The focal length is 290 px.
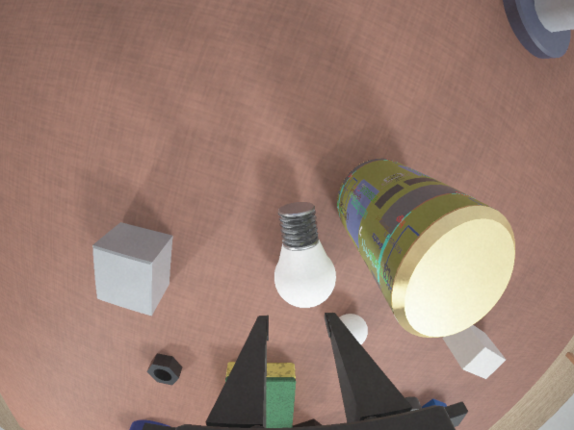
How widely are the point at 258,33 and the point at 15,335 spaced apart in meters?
0.488

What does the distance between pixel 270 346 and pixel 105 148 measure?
233mm

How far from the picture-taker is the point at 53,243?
221mm

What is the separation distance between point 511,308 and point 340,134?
304 millimetres

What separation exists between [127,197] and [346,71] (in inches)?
7.59

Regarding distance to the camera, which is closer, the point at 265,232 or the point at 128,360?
the point at 265,232

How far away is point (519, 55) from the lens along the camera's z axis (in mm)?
179

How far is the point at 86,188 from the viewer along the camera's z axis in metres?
0.205

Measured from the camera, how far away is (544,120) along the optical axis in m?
0.199

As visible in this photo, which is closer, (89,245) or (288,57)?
(288,57)

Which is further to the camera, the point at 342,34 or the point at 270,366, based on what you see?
the point at 270,366

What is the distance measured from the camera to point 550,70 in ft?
0.595

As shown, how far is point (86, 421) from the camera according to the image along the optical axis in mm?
336

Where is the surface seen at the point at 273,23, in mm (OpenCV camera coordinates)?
(-9, -133, 173)

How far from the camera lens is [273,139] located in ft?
0.660

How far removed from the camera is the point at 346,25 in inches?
6.88

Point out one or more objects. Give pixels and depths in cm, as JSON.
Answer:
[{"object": "bulb", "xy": [302, 258], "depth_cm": 19.1}, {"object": "block", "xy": [132, 267], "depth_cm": 17.8}, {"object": "can", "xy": [427, 246], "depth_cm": 9.8}, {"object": "nut", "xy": [166, 365], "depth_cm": 25.5}]

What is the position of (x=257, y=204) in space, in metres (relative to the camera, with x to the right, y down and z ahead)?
(-0.022, -0.008, 0.217)
